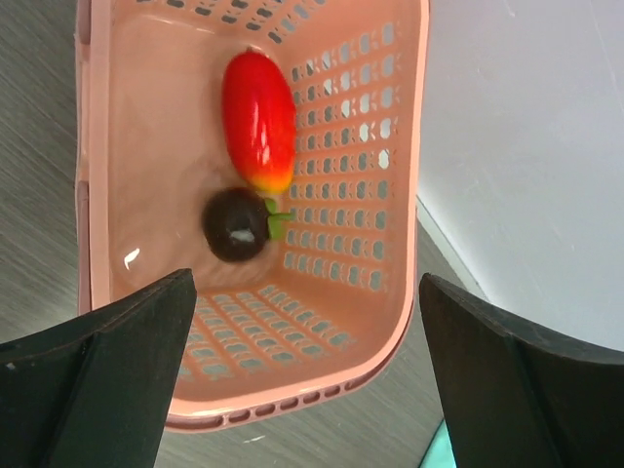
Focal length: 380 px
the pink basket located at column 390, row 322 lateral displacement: right: 2.2 inches
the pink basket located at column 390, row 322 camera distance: 10.1 inches
